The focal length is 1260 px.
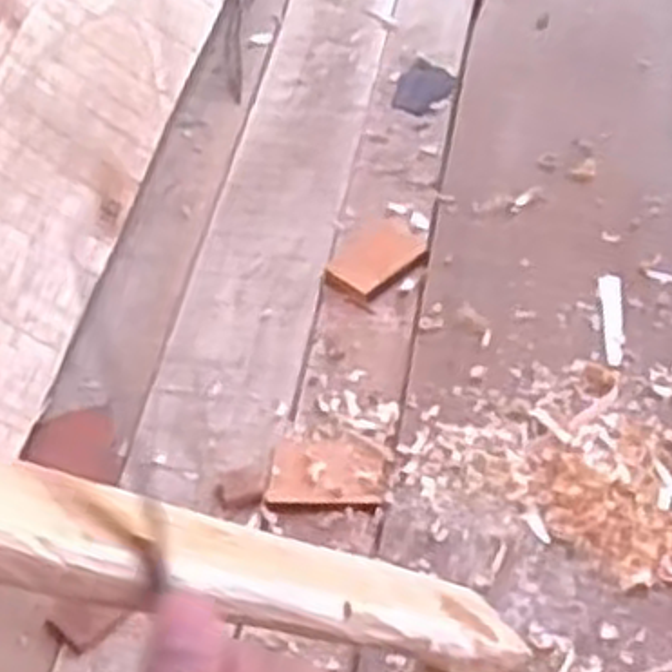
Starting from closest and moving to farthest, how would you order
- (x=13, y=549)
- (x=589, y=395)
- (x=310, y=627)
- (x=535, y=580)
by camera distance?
(x=13, y=549)
(x=310, y=627)
(x=535, y=580)
(x=589, y=395)

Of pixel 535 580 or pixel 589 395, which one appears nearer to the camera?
pixel 535 580

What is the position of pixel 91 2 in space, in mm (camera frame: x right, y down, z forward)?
(-174, -237, 903)

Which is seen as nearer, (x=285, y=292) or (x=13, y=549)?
(x=13, y=549)

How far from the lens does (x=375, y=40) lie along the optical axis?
3.200ft

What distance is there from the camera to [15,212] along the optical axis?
2.562 feet

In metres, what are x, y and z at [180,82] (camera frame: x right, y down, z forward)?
(-0.113, -0.184, 0.917)

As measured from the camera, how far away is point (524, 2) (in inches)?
39.05

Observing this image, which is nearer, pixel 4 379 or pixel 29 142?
pixel 4 379

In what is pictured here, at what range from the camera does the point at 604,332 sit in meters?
0.75

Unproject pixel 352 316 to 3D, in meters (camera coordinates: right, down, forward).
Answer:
(0.010, -0.012, 0.783)

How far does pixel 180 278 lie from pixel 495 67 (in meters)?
0.30

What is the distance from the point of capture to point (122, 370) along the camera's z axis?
0.76 m

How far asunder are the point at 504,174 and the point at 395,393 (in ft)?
0.65

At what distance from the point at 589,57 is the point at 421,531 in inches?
17.09

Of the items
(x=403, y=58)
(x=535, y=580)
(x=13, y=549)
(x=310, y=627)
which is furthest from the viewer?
(x=403, y=58)

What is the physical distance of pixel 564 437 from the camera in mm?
691

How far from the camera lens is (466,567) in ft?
2.13

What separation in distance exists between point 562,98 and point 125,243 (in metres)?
0.33

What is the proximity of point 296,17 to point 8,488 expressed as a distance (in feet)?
2.40

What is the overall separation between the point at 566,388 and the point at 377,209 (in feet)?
0.66

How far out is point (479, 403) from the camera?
28.28 inches

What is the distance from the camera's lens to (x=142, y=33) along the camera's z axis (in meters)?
0.92
